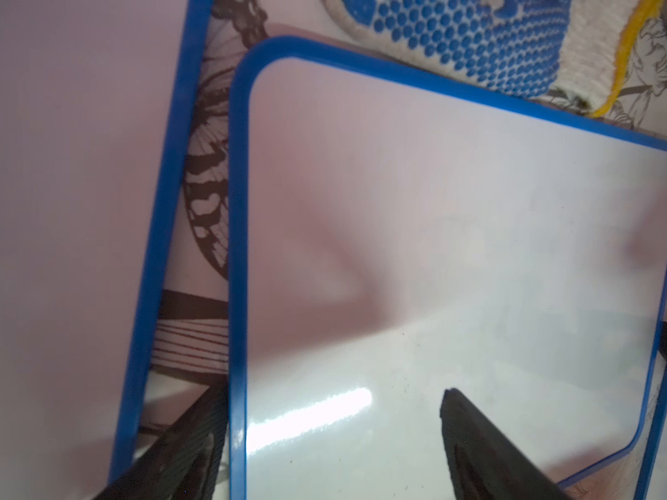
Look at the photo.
What is the Euclidean distance between point (438,362) and point (265,60)?
A) 0.084 m
B) 0.130 m
C) 0.054 m
D) 0.035 m
B
Report the depth value at point (438,362).
A) 0.194 m
B) 0.084 m
C) 0.056 m
D) 0.128 m
D
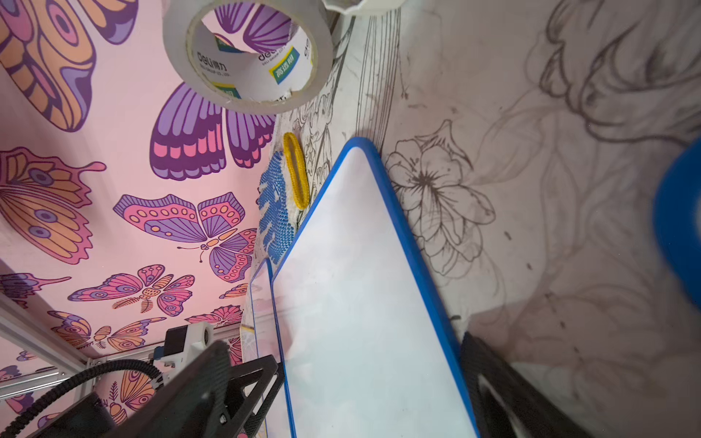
What is the Euclidean distance between point (367,156) and point (173,73)?
A) 0.127 m
B) 0.180 m
C) 0.256 m
C
Report the depth value at point (173,73).
A) 0.377 m
B) 0.265 m
B
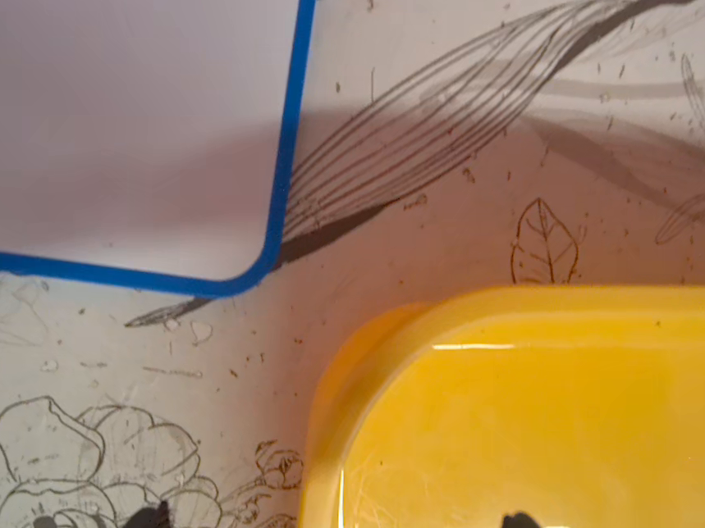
What is the Euclidean distance between point (117,317) and point (244,236)?
A) 0.048 m
B) 0.011 m
C) 0.023 m
A
Report the depth value at point (68,299).
A) 0.175 m
B) 0.268 m
C) 0.410 m
A
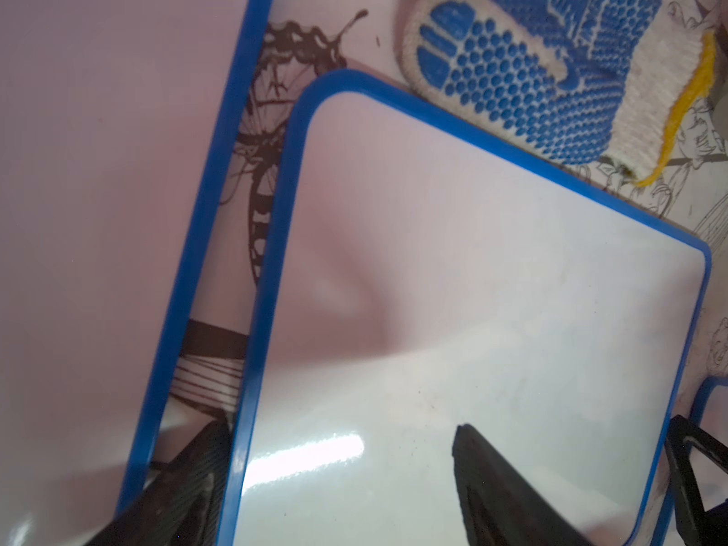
What is the Euclidean distance between point (138,100) and point (376,361)?
A) 0.156 m
B) 0.381 m
C) 0.100 m
D) 0.244 m
C
Report the depth value at point (376,361).
A) 0.264 m
B) 0.113 m
C) 0.404 m
D) 0.173 m
B
